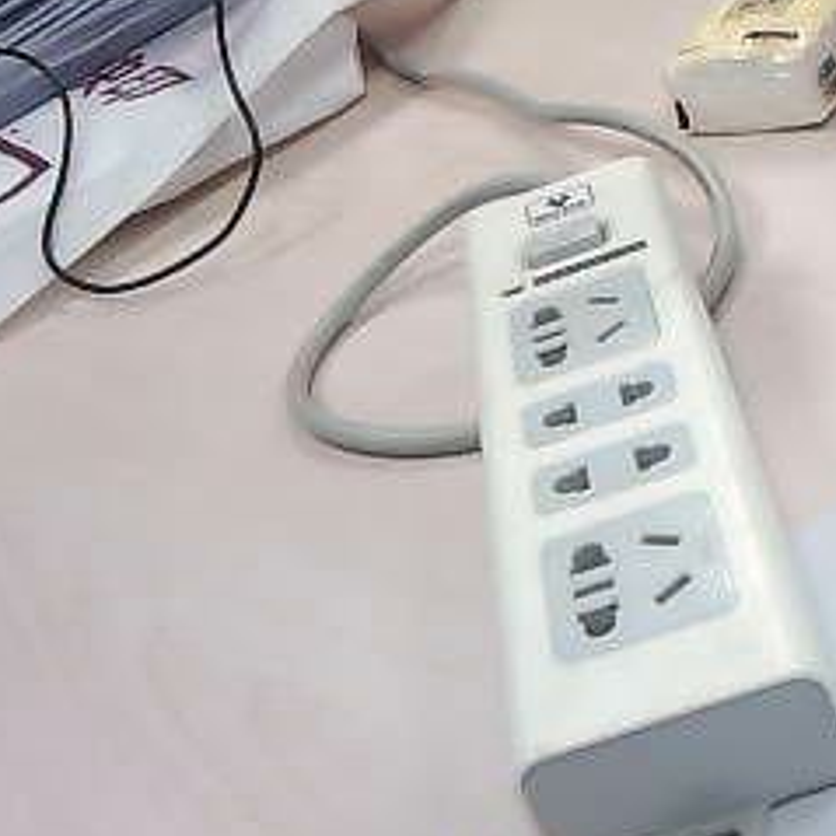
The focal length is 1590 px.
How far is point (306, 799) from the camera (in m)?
0.327
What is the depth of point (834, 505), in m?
0.348
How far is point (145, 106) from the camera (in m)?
0.640
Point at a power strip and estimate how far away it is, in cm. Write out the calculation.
Position in the image: (631, 512)
Opposite edges: (498, 570), (765, 488)
Size in the image = √((765 - 498)² + (570 - 488)²) = 279 px
Physical size ≈ 5.4 cm
Distance = focal length × physical size / size in the image = 1590 × 5.4 / 279 = 30.8 cm
